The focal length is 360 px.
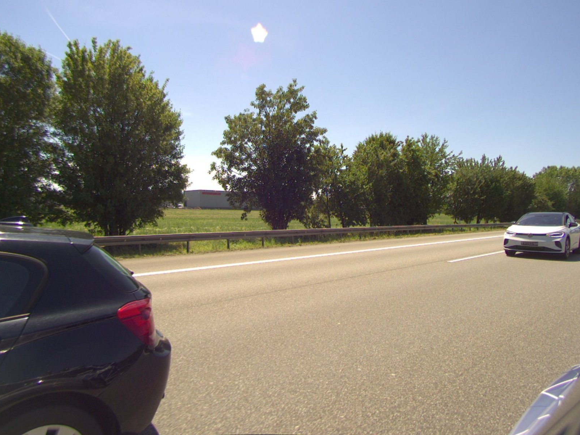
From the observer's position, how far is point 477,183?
4807 centimetres

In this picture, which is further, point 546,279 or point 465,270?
point 465,270

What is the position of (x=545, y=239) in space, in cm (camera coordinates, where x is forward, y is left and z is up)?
(1316, -882, -72)

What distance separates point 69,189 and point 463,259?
49.2ft

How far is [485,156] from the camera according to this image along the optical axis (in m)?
49.8

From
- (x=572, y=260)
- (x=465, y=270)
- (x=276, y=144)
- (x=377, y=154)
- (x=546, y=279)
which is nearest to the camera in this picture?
(x=546, y=279)

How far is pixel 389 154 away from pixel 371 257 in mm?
20732

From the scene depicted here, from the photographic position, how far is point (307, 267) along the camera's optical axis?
387 inches

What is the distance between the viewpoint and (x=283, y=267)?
9.91 m

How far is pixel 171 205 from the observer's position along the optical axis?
1911cm

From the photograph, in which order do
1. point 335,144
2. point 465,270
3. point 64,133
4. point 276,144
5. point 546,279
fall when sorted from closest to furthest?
point 546,279
point 465,270
point 64,133
point 276,144
point 335,144

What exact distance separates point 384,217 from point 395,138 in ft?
29.1

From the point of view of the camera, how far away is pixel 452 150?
4098 centimetres

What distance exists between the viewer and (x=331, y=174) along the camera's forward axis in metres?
28.5

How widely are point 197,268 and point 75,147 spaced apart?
9.89 m

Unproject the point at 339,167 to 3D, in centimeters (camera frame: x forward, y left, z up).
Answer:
(2986, -399, 394)

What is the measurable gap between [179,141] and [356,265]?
14.4 metres

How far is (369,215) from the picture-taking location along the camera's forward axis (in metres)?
30.6

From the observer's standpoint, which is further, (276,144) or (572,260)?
(276,144)

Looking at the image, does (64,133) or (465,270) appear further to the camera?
(64,133)

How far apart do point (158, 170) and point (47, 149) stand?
5074 mm

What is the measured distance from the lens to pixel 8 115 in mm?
12567

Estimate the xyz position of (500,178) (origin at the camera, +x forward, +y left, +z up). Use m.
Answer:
(50.44, -28.20, 5.10)
